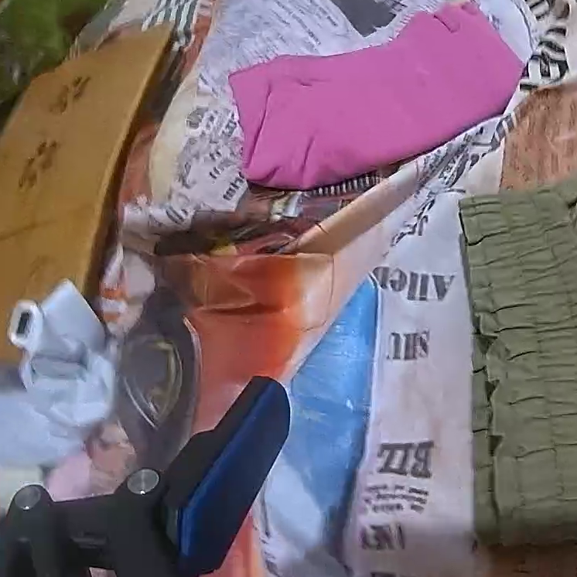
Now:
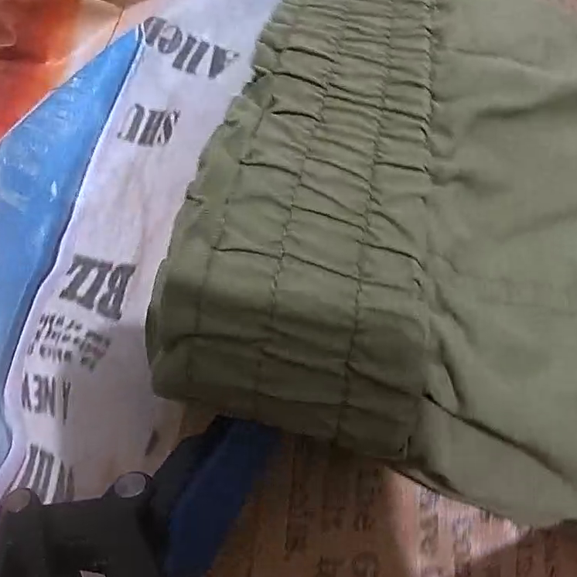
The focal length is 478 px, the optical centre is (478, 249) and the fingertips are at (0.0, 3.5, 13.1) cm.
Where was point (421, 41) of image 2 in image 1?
out of view
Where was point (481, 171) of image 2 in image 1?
out of view
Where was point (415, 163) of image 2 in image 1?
out of view
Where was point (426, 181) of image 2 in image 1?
out of view
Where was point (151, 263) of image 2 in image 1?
[448, 439]
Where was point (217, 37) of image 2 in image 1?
[431, 268]
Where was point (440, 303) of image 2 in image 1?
out of view
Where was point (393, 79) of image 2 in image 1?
[573, 301]
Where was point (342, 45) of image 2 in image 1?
[529, 288]
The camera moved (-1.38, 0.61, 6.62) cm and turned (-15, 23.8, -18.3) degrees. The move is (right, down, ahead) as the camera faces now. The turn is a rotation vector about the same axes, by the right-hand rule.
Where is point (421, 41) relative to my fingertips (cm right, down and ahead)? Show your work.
Match in image 1: out of view, so can't triangulate
Depth by eye: about 13.2 cm
Right of the camera: about -1.7 cm
Down from the camera: about -6.2 cm
Offset = (right, down, depth) - fingertips = (-1.7, -6.2, 13.2) - (0.0, 3.5, 13.1) = (-1.7, -9.7, 0.1) cm
Would closing now pinch that exact spot? no
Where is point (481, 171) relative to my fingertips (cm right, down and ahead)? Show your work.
Match in image 1: out of view, so can't triangulate
Depth by eye: about 13.3 cm
Right of the camera = (x - centre x) * depth / focal length = (481 - 478) * 13.3 / 478 = 0.1 cm
Down from the camera = (y - centre y) * depth / focal length = (171 - 249) * 13.3 / 478 = -2.2 cm
Offset = (right, down, depth) - fingertips = (0.1, -2.2, 13.3) - (0.0, 3.5, 13.1) = (0.1, -5.7, 0.2) cm
Would closing now pinch that exact spot? no
